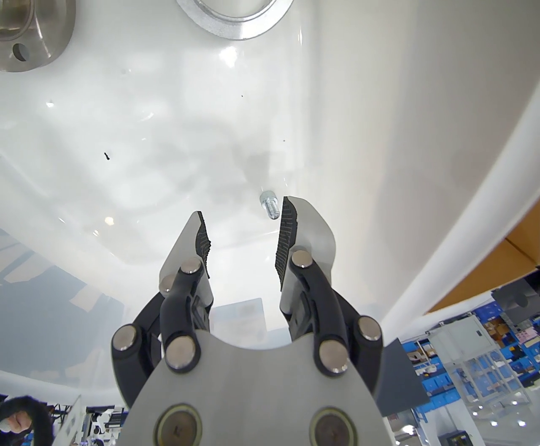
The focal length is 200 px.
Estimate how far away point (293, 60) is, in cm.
9.4
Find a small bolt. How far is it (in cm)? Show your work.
Position in the image: (268, 200)
Edge pixels: (264, 192), (277, 218)
Apparent span = √((277 - 264)² + (218 - 192)²) = 29 px
True span ≈ 2.3 cm
Depth = focal length × true span / apparent span = 200 × 2.3 / 29 = 15.9 cm
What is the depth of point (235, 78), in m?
0.096
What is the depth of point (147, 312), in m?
0.080
